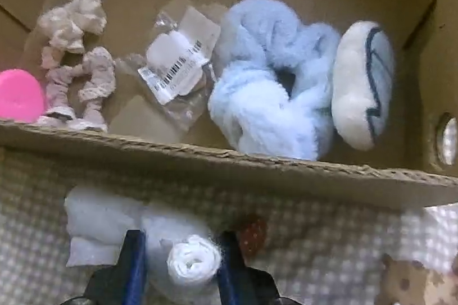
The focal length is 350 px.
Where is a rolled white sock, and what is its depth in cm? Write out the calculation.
Position in the image: (194, 263)
Opposite edges: (169, 274), (218, 250)
Size in pixels = √((218 - 169)² + (274 - 250)²) = 55 px
Actual size ≈ 1.7 cm
Depth = focal length × actual size / size in pixels = 350 × 1.7 / 55 = 10.8 cm
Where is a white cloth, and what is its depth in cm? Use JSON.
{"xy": [101, 227], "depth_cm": 12.9}
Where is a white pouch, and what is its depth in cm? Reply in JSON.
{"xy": [362, 83], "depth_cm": 13.5}
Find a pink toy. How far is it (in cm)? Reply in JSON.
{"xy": [14, 98], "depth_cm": 20.0}
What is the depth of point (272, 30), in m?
0.165
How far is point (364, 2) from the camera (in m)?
0.184
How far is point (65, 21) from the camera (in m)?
0.206
